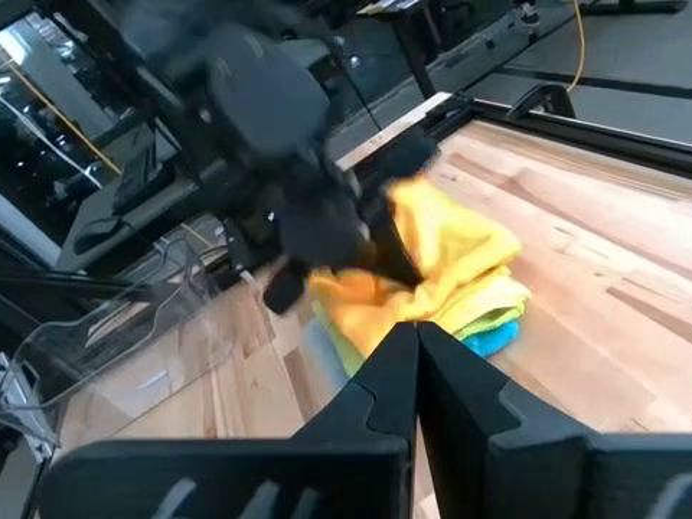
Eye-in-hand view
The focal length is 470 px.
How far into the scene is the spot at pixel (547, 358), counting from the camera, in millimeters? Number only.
339

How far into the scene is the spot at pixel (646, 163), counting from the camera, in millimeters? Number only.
436

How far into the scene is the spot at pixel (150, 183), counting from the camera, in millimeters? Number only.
1044

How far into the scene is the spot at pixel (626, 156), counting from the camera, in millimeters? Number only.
457

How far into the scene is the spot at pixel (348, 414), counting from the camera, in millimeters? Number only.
63

